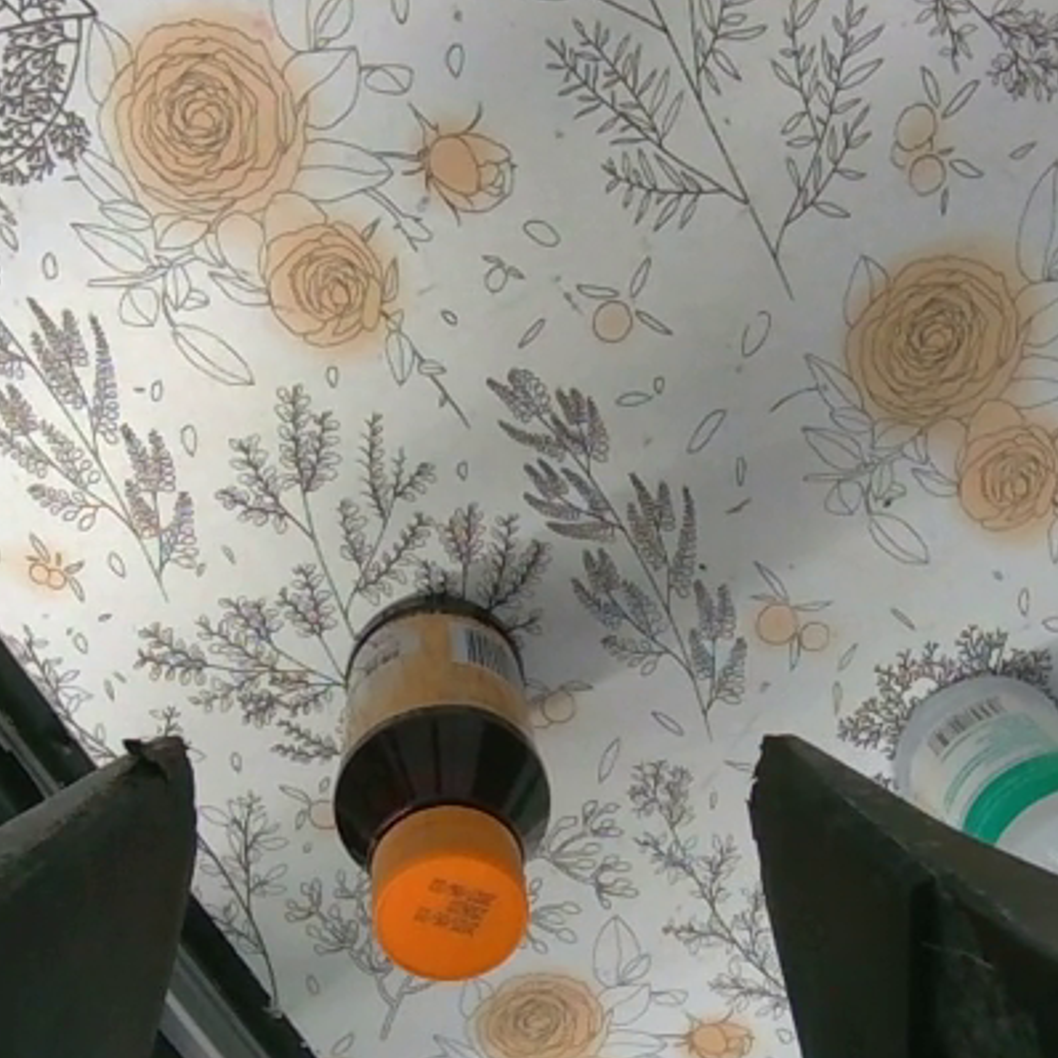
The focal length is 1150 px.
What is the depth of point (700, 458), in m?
0.277
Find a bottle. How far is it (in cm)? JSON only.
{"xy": [439, 788], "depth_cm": 21.9}
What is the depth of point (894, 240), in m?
0.259
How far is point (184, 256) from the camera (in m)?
0.252
